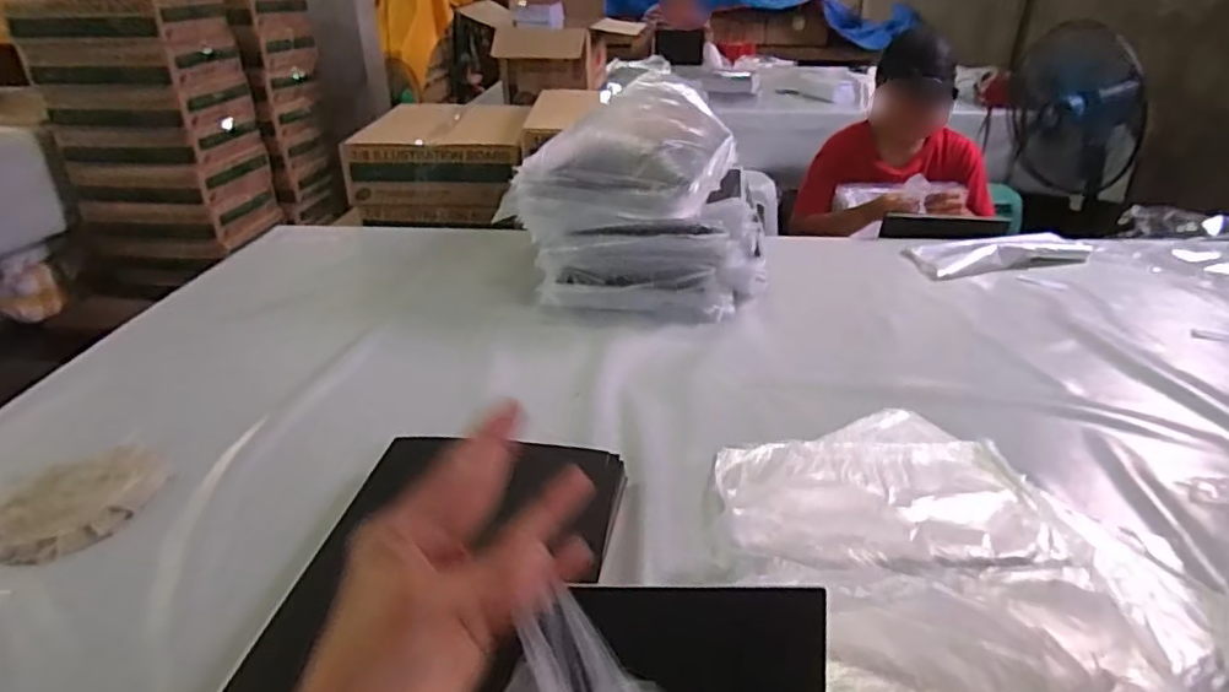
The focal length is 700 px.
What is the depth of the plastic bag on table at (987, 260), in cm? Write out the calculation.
Endpoints: (916, 267), (1093, 246)
Physical size ≈ 34.9 cm
Size in pixels = sqrt((1093 - 916)^2 + (267 - 246)^2) = 178 px
Depth = focal length * physical size / size in pixels = 700 * 34.9 / 178 = 137.2 cm
